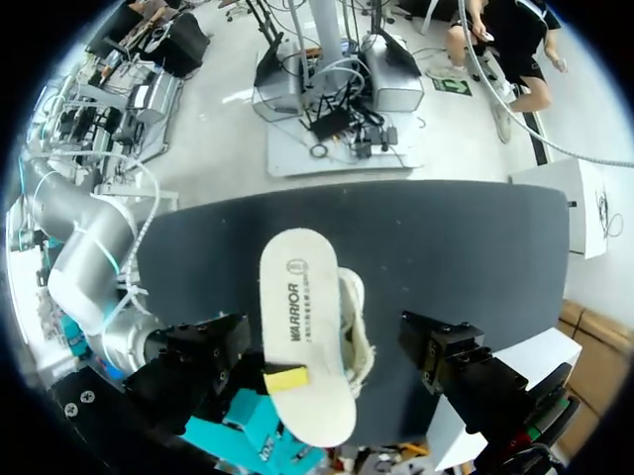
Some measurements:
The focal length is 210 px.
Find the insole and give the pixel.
[301, 326]

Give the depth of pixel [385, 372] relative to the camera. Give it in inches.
13.6 inches from the camera.

